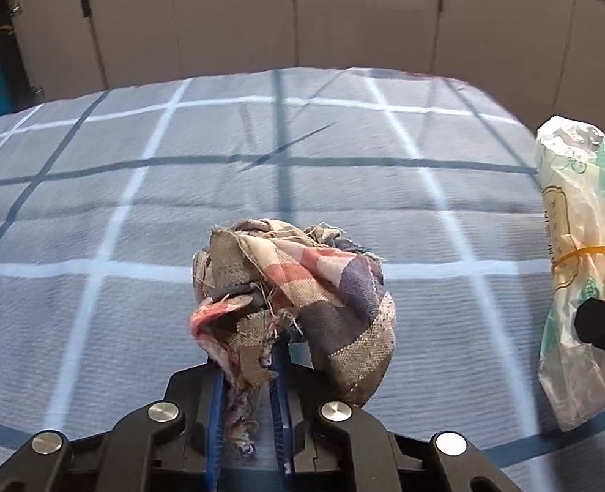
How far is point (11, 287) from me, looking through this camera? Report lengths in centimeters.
roughly 17.7cm
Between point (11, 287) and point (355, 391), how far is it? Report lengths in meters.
roughly 0.207m
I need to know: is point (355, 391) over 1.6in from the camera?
yes
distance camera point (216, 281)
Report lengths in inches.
roughly 4.1in
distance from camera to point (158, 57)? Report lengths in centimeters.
roughly 118.5cm
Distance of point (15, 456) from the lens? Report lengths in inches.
roughly 1.9in
